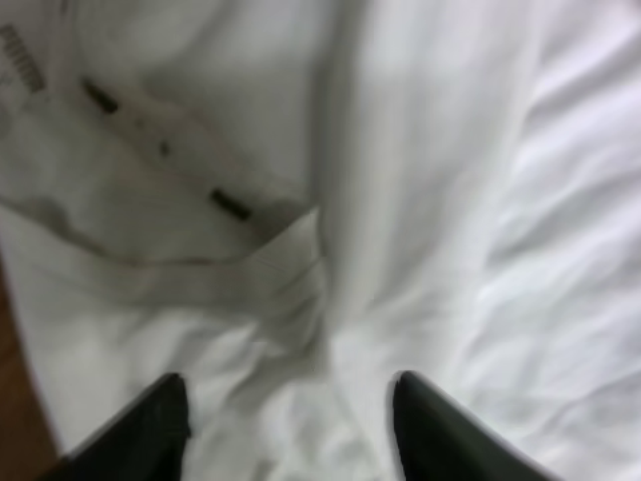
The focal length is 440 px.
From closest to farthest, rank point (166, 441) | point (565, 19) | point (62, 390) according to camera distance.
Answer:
point (166, 441)
point (565, 19)
point (62, 390)

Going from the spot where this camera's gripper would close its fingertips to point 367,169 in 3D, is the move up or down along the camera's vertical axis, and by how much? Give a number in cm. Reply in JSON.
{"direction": "up", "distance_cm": 5.7}

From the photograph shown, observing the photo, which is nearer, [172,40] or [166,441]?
[166,441]

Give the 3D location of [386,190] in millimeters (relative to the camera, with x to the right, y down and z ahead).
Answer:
(21, -16, 144)

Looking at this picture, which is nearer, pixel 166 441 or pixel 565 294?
pixel 166 441

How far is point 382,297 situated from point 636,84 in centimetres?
10.1

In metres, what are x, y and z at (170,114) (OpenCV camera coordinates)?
(-0.051, -0.043, 0.143)

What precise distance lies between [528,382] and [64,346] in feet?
0.544

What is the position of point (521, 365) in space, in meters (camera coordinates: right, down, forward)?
(0.067, 0.042, 0.150)

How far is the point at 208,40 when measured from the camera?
140 millimetres

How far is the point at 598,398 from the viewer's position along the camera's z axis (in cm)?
15.1

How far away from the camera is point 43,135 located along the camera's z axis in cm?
14.5

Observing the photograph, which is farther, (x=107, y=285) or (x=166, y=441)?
(x=107, y=285)

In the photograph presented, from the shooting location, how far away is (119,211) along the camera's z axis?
0.485ft

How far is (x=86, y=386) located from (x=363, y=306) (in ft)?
0.355

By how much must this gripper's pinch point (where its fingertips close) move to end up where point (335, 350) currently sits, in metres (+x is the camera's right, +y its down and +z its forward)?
(0.013, 0.004, 0.057)

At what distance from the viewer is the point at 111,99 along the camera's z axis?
0.142 meters

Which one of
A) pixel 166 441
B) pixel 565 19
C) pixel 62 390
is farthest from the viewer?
pixel 62 390

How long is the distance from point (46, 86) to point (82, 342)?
0.092 m

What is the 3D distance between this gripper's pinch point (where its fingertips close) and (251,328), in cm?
5.9

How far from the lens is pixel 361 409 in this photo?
0.154 m

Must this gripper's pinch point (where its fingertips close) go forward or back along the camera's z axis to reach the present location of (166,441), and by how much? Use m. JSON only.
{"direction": "back", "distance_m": 0.018}

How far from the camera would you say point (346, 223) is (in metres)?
0.146

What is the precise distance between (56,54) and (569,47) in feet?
0.545

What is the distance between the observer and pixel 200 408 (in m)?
0.156

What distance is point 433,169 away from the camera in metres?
0.143

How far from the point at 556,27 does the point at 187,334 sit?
15.6 centimetres
